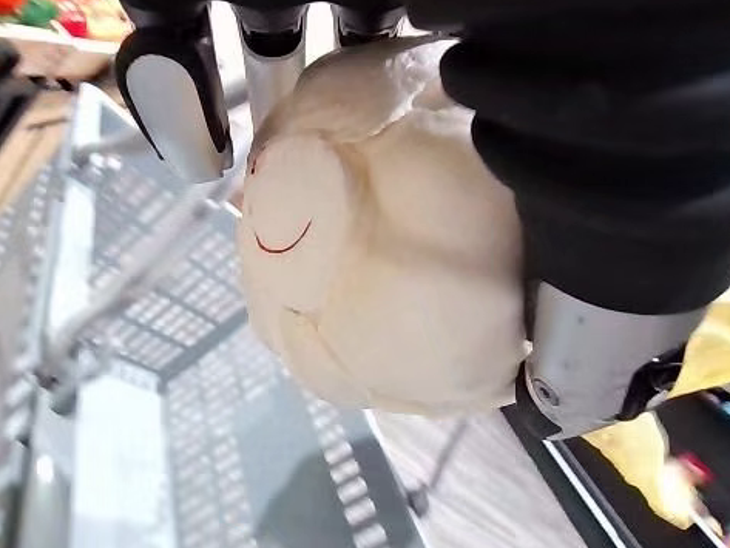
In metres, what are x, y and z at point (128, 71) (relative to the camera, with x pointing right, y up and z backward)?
(-0.052, 0.044, -0.098)

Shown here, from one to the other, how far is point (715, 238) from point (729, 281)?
0.013m

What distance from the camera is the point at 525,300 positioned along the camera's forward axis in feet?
0.289

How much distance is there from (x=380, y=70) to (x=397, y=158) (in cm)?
2.3

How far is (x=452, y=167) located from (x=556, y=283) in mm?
26

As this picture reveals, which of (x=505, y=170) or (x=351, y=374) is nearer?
(x=505, y=170)

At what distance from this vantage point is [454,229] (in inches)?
3.33

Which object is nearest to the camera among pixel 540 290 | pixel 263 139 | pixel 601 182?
pixel 601 182

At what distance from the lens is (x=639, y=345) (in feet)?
0.254

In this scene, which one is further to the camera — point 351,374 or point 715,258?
point 351,374

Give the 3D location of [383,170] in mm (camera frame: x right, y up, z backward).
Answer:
(3, 20, -89)

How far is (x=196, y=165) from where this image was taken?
0.125 meters

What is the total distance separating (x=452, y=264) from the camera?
0.086m

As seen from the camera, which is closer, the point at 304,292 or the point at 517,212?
the point at 517,212

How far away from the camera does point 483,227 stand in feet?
0.274

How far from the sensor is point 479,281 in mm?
87

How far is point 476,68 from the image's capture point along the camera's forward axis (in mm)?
57

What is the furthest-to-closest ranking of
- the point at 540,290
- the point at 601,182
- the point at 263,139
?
the point at 263,139 → the point at 540,290 → the point at 601,182

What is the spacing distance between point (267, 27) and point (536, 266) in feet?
0.277

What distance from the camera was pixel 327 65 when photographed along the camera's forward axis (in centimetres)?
10.4

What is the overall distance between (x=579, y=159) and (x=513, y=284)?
32mm

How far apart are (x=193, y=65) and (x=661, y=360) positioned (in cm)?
10.5

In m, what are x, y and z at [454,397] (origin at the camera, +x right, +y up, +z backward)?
(0.019, -0.026, -0.100)
